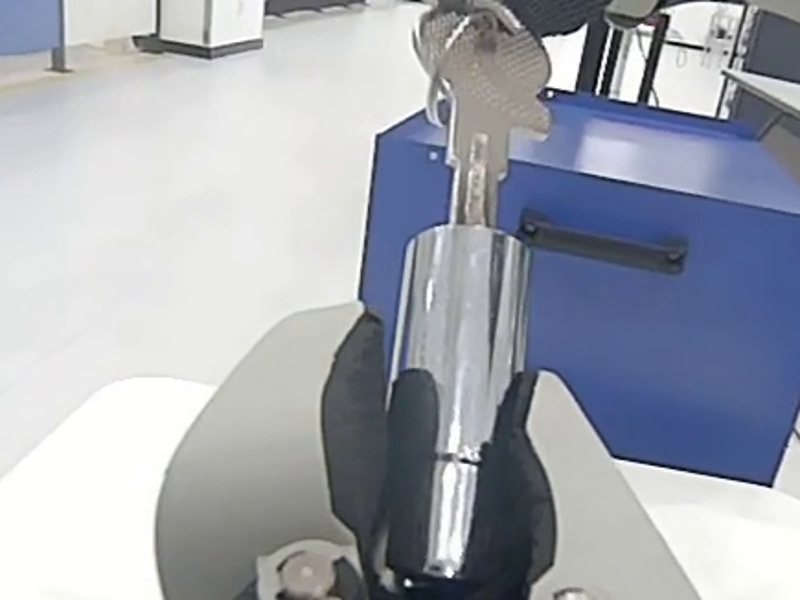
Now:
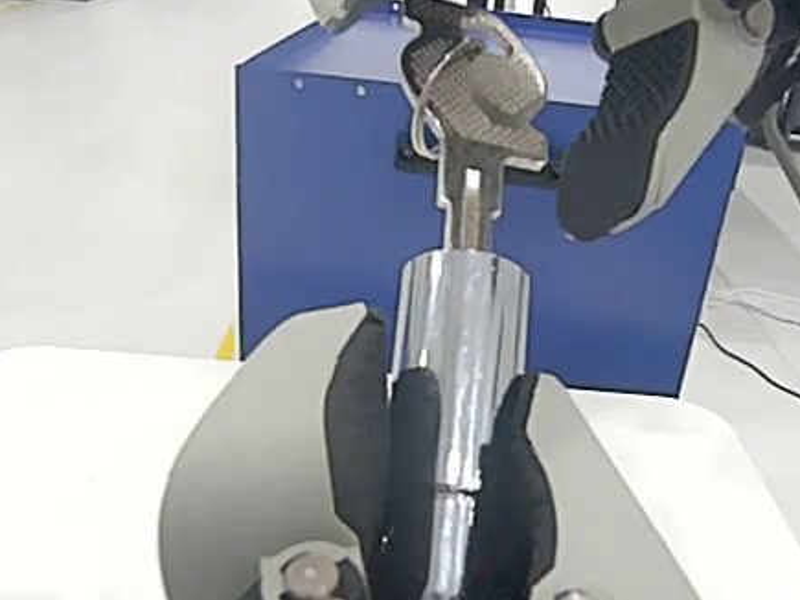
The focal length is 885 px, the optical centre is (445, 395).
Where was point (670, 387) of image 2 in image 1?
[765, 477]
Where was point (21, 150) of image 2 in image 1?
[138, 192]
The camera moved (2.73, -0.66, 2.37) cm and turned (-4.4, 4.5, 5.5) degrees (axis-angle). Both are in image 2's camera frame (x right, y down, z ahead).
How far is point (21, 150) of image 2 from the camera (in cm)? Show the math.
In image 1: (138, 192)
Lens distortion: small
With the camera's turn undone = (138, 192) rotated by (4.4, -4.5, -5.5) degrees = (28, 147)
Disparity in x = 28 - 21 = 7 px, too small to triangulate
Depth: about 305.8 cm
